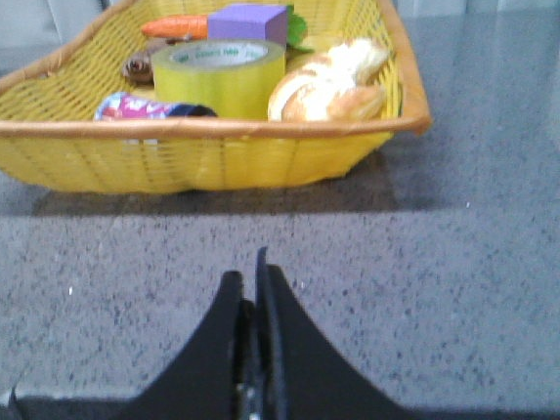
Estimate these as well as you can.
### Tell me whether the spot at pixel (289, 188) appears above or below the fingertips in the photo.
above

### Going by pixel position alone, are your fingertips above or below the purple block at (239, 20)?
below

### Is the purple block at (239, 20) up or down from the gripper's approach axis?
up

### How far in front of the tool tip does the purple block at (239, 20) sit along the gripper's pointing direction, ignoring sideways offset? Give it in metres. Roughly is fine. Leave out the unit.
0.36

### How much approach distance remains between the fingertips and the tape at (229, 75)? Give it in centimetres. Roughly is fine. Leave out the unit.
26

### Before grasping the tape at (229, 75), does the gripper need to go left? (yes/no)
yes

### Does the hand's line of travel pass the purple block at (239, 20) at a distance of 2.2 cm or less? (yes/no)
no

